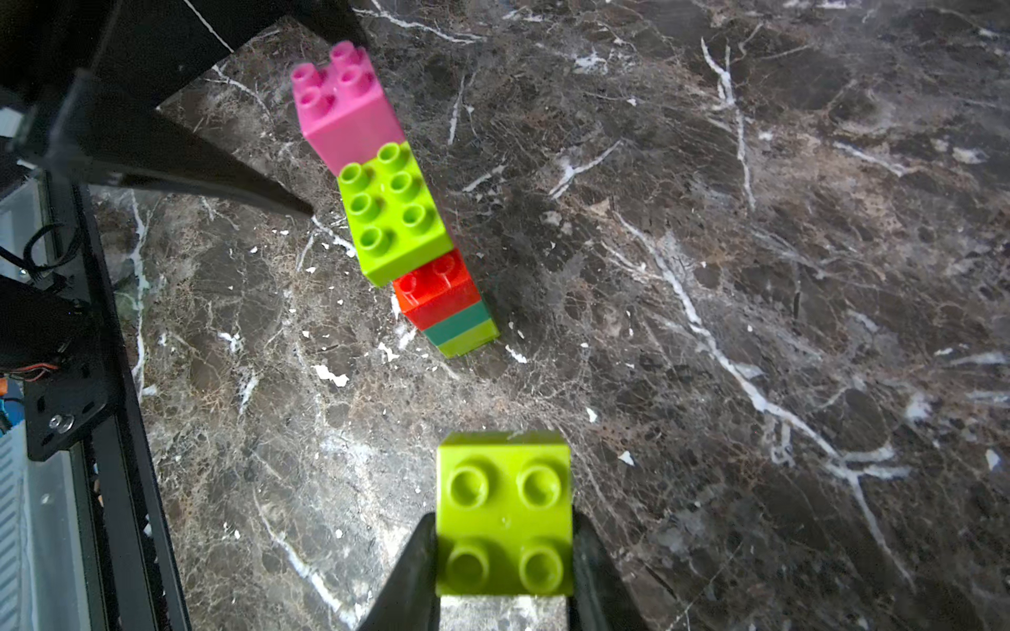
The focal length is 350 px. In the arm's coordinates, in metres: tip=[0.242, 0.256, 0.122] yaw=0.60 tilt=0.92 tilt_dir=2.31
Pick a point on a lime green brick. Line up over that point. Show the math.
Lime green brick: pixel (503, 511)
Where the gripper would land: (503, 526)
Gap right in the picture ~ 0.004 m
Gap up in the picture ~ 0.004 m
Picture right, in the arm's axes = (cos(yaw), sin(yaw)) = (cos(0.60), sin(0.60)) = (0.825, 0.565)
Picture up, in the arm's axes = (-sin(yaw), cos(yaw)) = (-0.565, 0.825)
Move = gap right * picture right + gap up * picture up = 0.004 * (0.825, 0.565) + 0.004 * (-0.565, 0.825) = (0.001, 0.006) m
New position = tip + move = (0.242, 0.256) + (0.001, 0.006) = (0.243, 0.262) m
Length of the move = sqrt(0.001**2 + 0.006**2) = 0.006 m
Lined up before the move (within 0.02 m)? 0.006 < 0.02, so yes
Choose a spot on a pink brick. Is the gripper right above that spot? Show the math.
Pink brick: pixel (349, 121)
Where the gripper would land: (503, 526)
Gap right in the picture ~ -0.050 m
Gap up in the picture ~ 0.119 m
Picture right, in the arm's axes = (cos(yaw), sin(yaw)) = (cos(0.60), sin(0.60)) = (0.825, 0.565)
Picture up, in the arm's axes = (-sin(yaw), cos(yaw)) = (-0.565, 0.825)
Move = gap right * picture right + gap up * picture up = -0.050 * (0.825, 0.565) + 0.119 * (-0.565, 0.825) = (-0.108, 0.070) m
New position = tip + move = (0.242, 0.256) + (-0.108, 0.070) = (0.134, 0.326) m
Length of the move = sqrt((-0.108)**2 + 0.070**2) = 0.129 m
Lined up (within 0.02 m)? 0.129 >= 0.02, so no
